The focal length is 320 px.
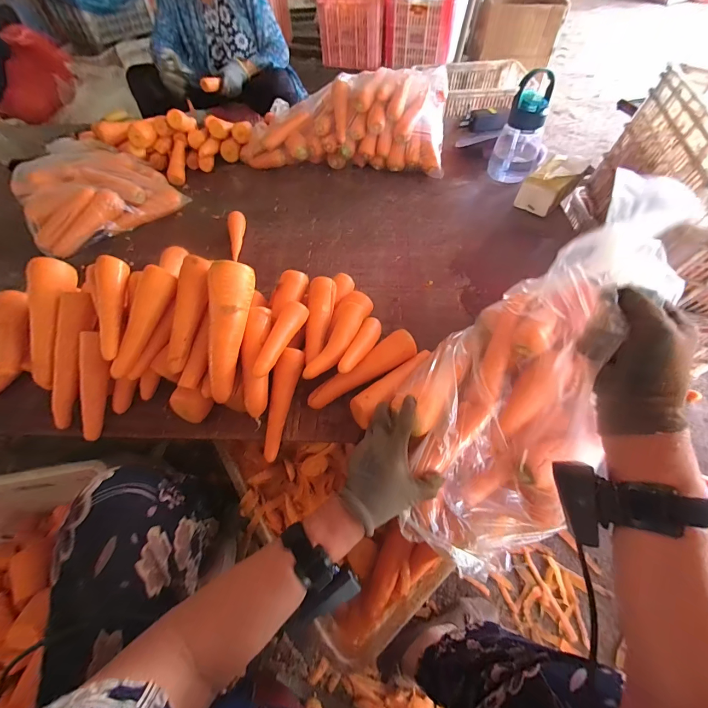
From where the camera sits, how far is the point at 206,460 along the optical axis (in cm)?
89.7

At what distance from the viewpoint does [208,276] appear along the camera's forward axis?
473mm

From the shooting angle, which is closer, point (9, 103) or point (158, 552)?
point (158, 552)

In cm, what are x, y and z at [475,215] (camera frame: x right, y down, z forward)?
(30.3, -34.3, 79.5)

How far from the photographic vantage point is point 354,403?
507 mm

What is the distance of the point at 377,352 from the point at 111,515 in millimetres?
414

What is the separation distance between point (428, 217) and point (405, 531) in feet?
2.301

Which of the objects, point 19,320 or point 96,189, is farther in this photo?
point 96,189

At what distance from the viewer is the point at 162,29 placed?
3.747ft

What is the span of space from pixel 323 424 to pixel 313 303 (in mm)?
210

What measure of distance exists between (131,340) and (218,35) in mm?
1364

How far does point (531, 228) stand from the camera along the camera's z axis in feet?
2.450

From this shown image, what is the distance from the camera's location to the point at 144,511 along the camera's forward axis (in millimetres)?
382

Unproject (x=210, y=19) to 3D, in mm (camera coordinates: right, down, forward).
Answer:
(-520, -1212, 1159)

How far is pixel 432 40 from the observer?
149.8 cm

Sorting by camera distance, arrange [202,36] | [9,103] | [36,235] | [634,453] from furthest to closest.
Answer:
[9,103], [202,36], [36,235], [634,453]

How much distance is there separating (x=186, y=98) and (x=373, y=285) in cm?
104.5

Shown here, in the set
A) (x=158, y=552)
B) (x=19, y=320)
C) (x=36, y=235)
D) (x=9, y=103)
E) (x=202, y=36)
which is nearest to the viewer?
(x=158, y=552)

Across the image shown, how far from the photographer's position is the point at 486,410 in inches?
17.57

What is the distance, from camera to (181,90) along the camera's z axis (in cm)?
108.5

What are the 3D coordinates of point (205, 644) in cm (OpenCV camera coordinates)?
(-13.6, 26.5, 29.2)

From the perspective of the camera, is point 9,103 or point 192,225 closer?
point 192,225

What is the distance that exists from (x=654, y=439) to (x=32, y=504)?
1082 mm
